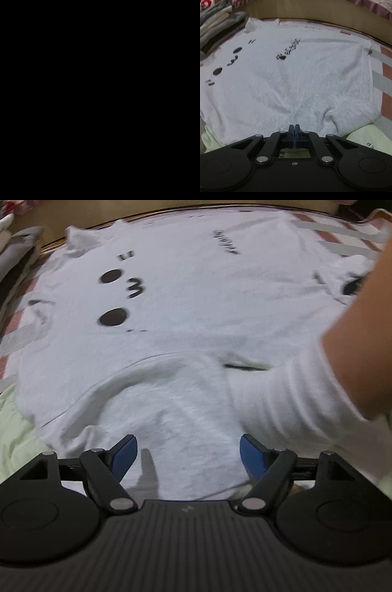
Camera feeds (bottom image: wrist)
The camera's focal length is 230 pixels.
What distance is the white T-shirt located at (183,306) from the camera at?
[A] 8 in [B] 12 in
[B]

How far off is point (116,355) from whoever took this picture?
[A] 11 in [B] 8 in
[A]

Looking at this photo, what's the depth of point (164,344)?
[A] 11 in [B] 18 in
[A]

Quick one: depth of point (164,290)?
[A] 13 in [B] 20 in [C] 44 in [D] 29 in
[A]

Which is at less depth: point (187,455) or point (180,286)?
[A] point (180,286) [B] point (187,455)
[B]

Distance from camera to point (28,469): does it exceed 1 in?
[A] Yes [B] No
[A]

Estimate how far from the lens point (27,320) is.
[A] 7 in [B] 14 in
[B]

